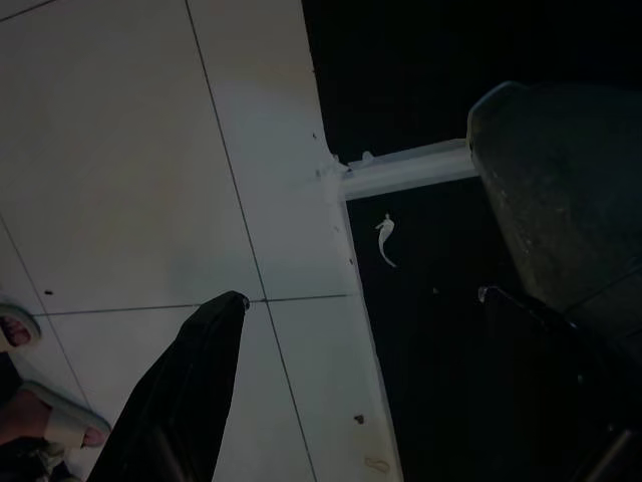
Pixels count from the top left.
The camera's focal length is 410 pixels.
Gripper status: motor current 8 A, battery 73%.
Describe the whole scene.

The camera looks down in dim light at a pale tiled floor next to a black area with a pale border. A thin, curved white piece lies on the black area, and a few small dark bits are scattered on the tiles. Dark gripper fingers reach in from the bottom, and someone's sandaled feet show at the lower left.

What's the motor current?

The motor current is 8 A.

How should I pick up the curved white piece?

Pinch it gently near its thicker end with the fingertips, since it looks thin and light.

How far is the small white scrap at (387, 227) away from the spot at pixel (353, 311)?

17.6 cm.

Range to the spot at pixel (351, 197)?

66.8 cm.

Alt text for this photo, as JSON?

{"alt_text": "Dim view from above of a pale tiled floor beside a dark area, with dark gripper fingers and sandaled feet at the edge"}

